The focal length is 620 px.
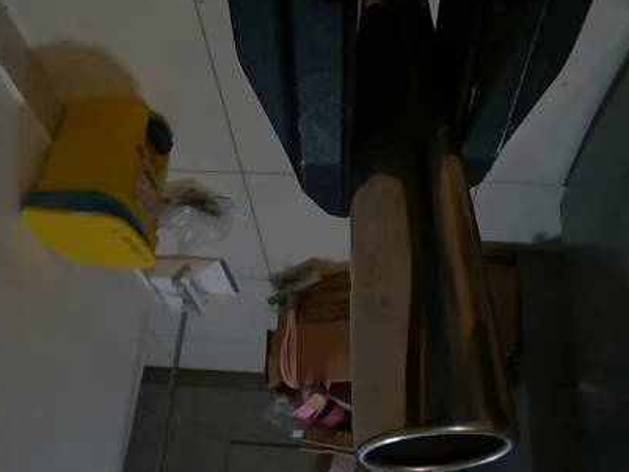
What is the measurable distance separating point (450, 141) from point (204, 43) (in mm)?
955

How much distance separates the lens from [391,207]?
74mm

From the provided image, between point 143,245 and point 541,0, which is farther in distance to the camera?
point 143,245

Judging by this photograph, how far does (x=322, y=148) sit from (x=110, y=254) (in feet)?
3.47

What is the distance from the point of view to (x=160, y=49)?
993 mm

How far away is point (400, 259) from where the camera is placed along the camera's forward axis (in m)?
0.07

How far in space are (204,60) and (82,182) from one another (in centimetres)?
27.5

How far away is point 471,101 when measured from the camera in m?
0.08

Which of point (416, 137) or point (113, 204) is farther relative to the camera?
point (113, 204)

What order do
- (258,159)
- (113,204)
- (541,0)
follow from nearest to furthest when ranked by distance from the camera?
(541,0) → (113,204) → (258,159)

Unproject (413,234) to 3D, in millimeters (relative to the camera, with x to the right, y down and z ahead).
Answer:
(11, 0, 72)

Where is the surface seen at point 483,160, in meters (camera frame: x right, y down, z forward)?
(0.024, -0.011, 0.088)

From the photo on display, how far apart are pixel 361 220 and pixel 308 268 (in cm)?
147.9

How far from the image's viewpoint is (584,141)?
3.560 ft

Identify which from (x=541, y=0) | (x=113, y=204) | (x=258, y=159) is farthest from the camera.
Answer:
(x=258, y=159)

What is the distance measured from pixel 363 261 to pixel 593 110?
1.07 metres

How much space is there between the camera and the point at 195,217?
1.29 metres

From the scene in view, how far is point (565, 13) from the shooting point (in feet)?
0.22

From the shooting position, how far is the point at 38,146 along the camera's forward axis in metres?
1.05

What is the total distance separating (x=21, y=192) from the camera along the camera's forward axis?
100.7cm

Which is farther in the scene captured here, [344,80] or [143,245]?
[143,245]

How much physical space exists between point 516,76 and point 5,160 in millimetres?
1026

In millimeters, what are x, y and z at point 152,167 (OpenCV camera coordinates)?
(-286, -120, 1109)
